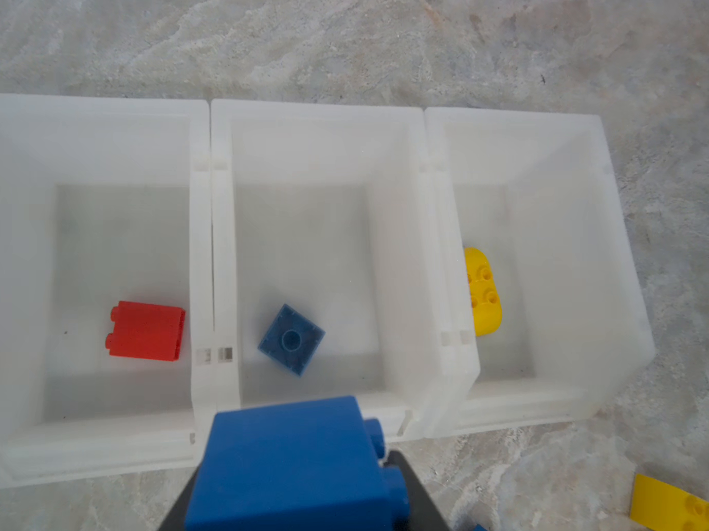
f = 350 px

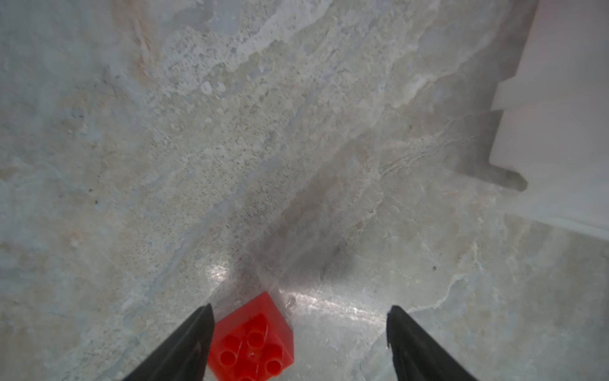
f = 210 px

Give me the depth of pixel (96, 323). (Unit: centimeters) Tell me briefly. 12.3 cm from the camera.
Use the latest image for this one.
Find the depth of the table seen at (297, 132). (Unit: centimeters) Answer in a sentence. The table seen at (297, 132) sits about 11.8 cm away.
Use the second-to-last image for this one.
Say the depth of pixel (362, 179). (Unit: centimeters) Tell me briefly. Approximately 26.7 cm.
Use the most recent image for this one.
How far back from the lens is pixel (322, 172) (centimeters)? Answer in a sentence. It's 12.1 cm away.
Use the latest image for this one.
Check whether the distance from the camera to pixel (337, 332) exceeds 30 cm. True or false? False.
